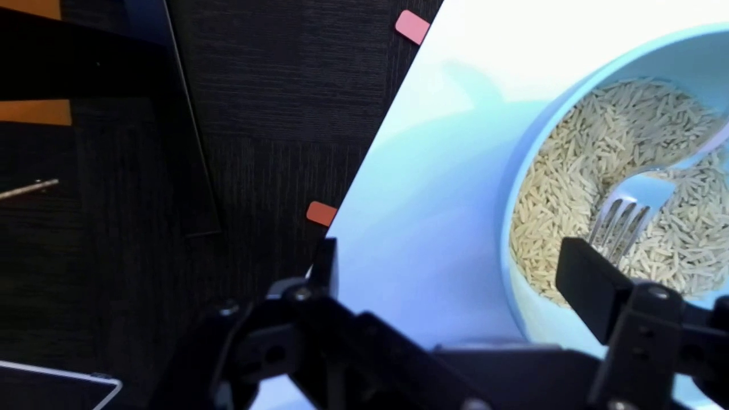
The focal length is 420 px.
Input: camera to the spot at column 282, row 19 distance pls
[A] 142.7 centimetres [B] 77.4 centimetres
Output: [B] 77.4 centimetres
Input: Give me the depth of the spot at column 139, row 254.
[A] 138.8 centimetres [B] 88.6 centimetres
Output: [B] 88.6 centimetres
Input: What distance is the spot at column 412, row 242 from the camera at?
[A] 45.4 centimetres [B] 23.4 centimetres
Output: [B] 23.4 centimetres
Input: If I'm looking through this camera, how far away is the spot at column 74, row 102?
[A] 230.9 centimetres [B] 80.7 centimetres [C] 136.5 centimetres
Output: [B] 80.7 centimetres
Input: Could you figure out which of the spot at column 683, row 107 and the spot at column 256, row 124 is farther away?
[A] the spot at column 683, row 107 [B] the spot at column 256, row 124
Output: [B] the spot at column 256, row 124
